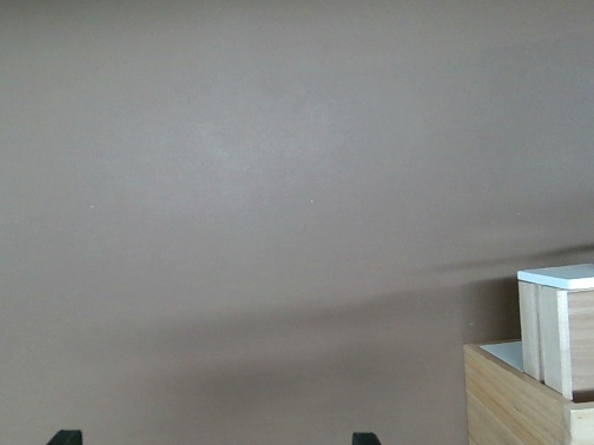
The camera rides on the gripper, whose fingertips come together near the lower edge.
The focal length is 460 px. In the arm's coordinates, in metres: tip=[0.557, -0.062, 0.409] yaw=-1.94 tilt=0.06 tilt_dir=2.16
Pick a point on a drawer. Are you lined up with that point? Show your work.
Drawer: pixel (575, 324)
Where the gripper would land: (251, 273)
Gap right in the picture ≈ 0.288 m
Gap up in the picture ≈ -0.023 m
Picture right, in the arm's axes = (cos(yaw), sin(yaw)) = (cos(-1.94), sin(-1.94)) = (-0.361, -0.933)
Picture up, in the arm's axes = (-sin(yaw), cos(yaw)) = (0.933, -0.361)
Move = gap right × picture right + gap up × picture up = 0.288 × (-0.361, -0.933) + (-0.023) × (0.933, -0.361) = (-0.125, -0.260) m
Target = tip + move = (0.557, -0.062) + (-0.125, -0.260) = (0.432, -0.322) m
Length of the move = √((-0.125)² + (-0.260)²) = 0.288 m
Lined up (within 0.02 m)? 0.288 ≥ 0.02, so no
